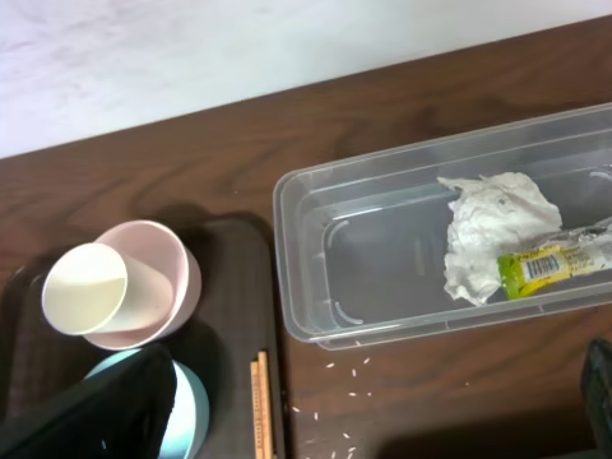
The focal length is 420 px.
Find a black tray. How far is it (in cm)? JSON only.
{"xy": [43, 358], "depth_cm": 41.9}
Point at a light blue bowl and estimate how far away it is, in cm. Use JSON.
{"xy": [188, 425], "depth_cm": 37.3}
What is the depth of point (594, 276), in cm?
35.7
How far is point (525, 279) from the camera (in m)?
0.337
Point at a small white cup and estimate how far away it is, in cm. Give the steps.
Position in the image: (106, 293)
Endpoints: (102, 244), (110, 331)
Size in the image = √((110 − 102)² + (331 − 244)²) = 87 px
Real size ≈ 7.2 cm
Distance from the camera = focal length × real size ÷ size in the image = 420 × 7.2 ÷ 87 = 34.8 cm
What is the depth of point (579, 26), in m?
0.447
